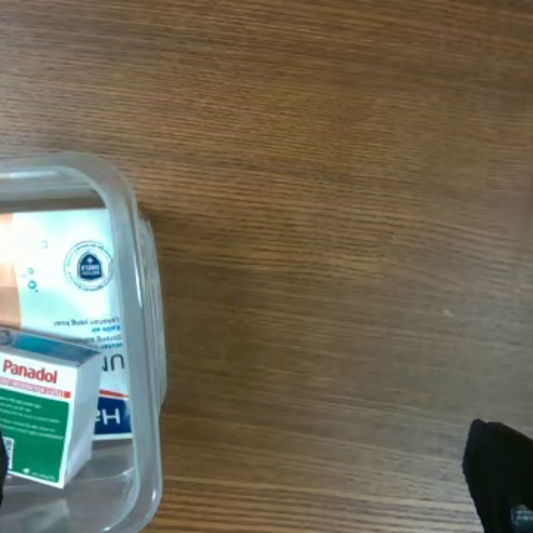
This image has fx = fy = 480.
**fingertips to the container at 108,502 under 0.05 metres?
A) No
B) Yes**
A)

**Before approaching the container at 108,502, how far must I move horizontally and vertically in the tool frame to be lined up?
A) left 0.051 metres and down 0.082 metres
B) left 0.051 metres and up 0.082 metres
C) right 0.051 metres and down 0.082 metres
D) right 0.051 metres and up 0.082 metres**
A)

